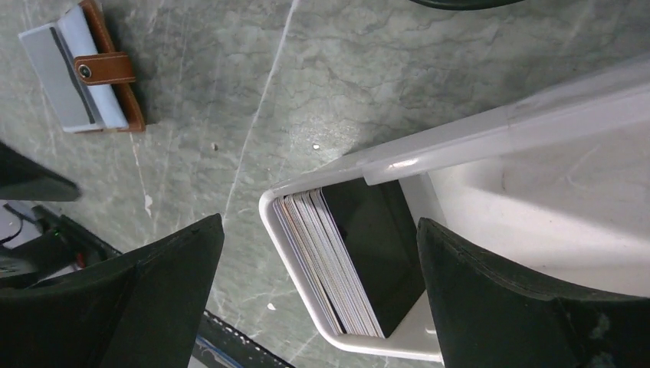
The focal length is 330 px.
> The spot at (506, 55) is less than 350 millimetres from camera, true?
Yes
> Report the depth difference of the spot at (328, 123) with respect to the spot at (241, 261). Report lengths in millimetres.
About -111 millimetres
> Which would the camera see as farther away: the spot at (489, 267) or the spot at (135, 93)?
The spot at (135, 93)
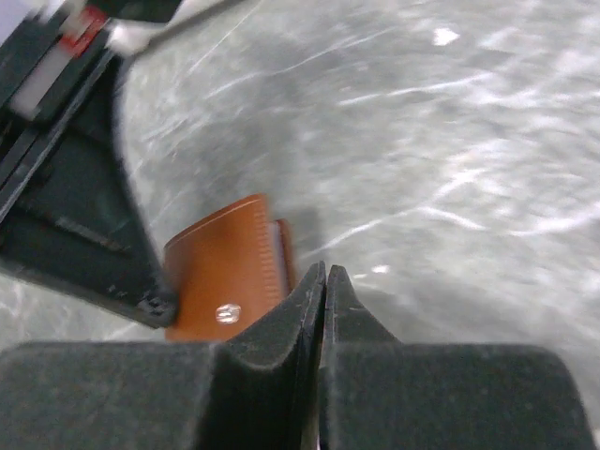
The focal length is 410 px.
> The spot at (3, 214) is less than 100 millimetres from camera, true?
No
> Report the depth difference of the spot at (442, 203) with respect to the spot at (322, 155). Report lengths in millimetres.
About -40 millimetres
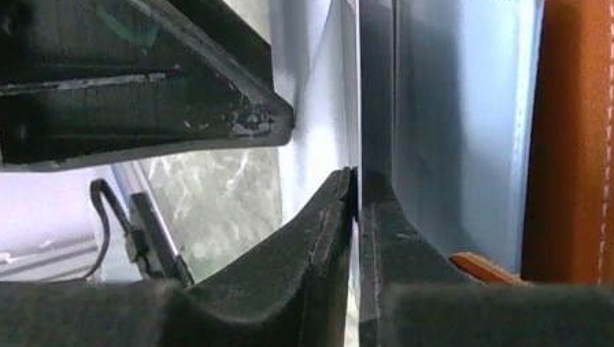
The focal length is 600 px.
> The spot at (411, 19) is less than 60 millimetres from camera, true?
No
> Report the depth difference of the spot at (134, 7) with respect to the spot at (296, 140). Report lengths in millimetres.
About -25 millimetres
